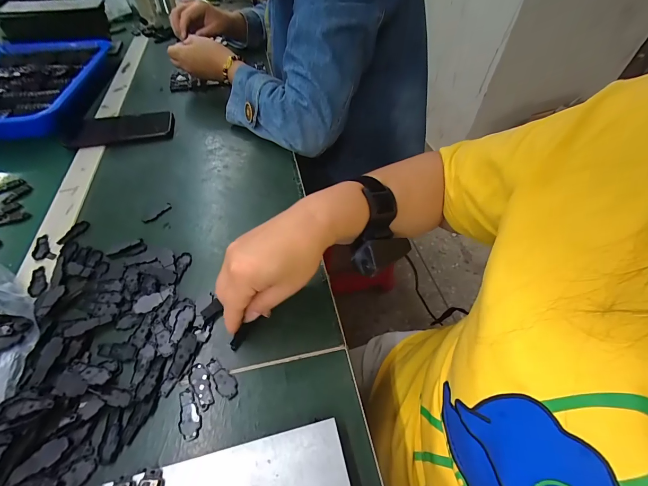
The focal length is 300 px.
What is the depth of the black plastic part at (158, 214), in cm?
39.3
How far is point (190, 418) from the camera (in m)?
0.25
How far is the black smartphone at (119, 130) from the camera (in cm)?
51.0
